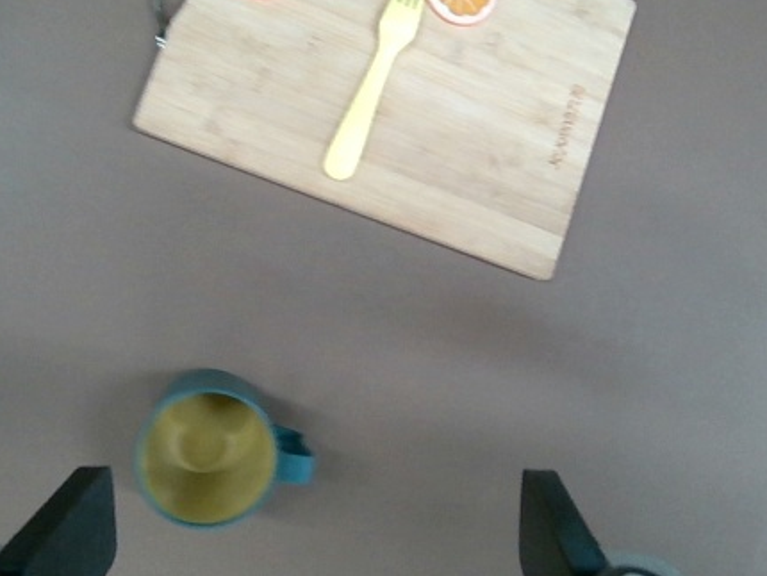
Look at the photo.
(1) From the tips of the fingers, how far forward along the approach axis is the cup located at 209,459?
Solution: 0.300 meters.
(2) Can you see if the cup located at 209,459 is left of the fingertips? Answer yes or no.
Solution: Yes.
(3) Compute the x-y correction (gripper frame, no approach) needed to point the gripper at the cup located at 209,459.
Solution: 0.094 meters left / 0.109 meters down.
